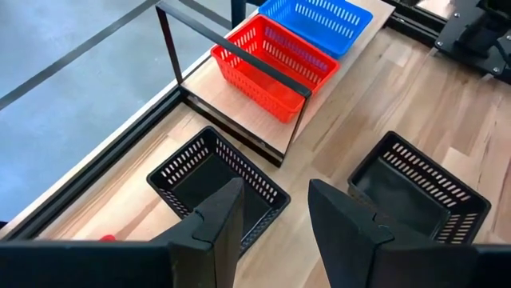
With the gripper as reference, the blue basket at pixel (329, 22) sits to the right.
With the gripper as reference, the black basket at pixel (402, 184) sits to the right.
For the arm to point straight at the red basket at pixel (263, 38), its up/down shift in the gripper's own frame is 77 mm up.
The axial distance from the jaws to the blue basket at pixel (329, 22) is 415 mm.
In the pointing direction, the distance still to close between the jaws and the red basket at pixel (263, 38) is 369 mm.
